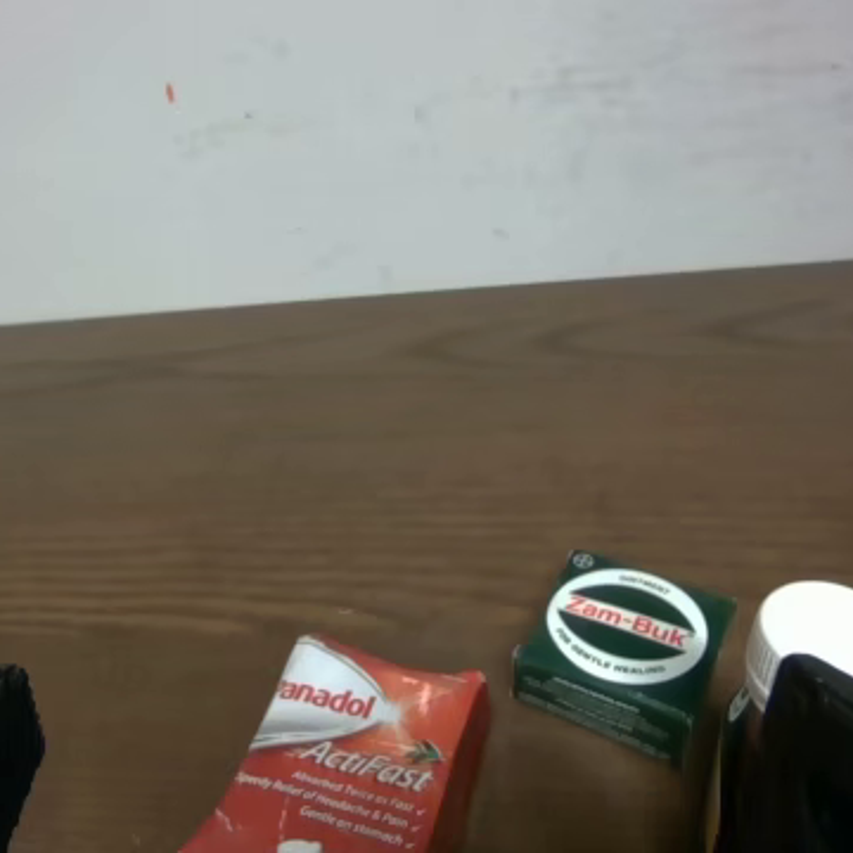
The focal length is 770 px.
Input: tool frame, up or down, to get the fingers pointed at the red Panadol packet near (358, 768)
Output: Down.
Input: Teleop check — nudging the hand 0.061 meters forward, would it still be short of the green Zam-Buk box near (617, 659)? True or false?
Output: True.
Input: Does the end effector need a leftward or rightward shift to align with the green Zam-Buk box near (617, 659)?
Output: Right.
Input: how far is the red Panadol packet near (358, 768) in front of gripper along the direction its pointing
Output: 90 millimeters.
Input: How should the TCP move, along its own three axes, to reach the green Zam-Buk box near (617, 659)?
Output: 83 millimeters right, 116 millimeters down and 132 millimeters forward.
